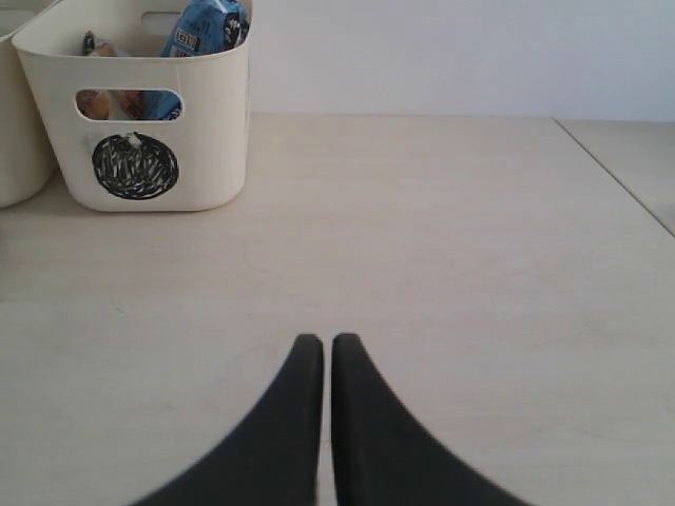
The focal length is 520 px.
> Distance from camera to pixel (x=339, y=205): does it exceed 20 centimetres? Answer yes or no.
Yes
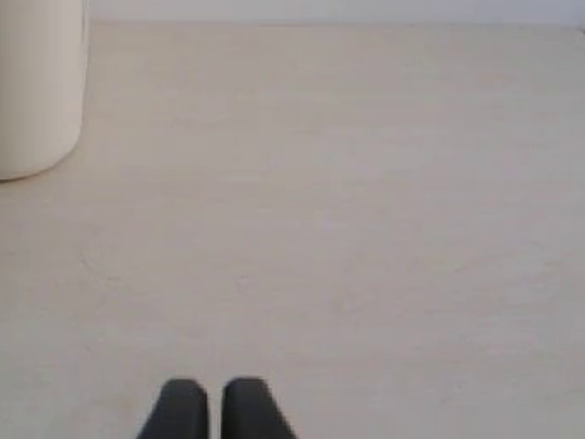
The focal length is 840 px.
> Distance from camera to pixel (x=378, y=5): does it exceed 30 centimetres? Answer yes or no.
Yes
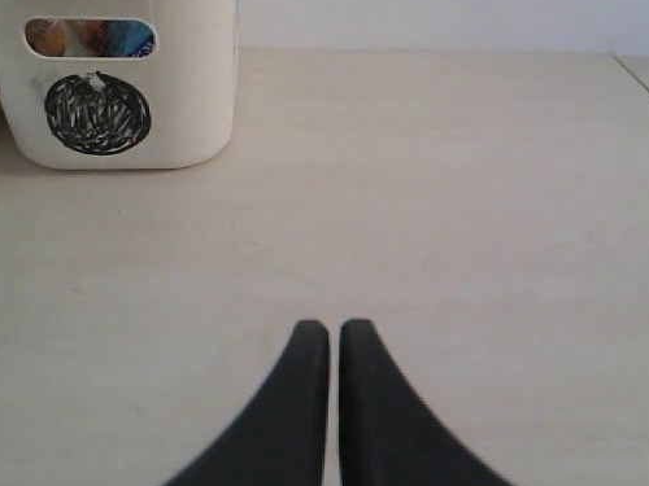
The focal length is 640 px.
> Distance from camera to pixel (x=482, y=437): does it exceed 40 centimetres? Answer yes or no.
No
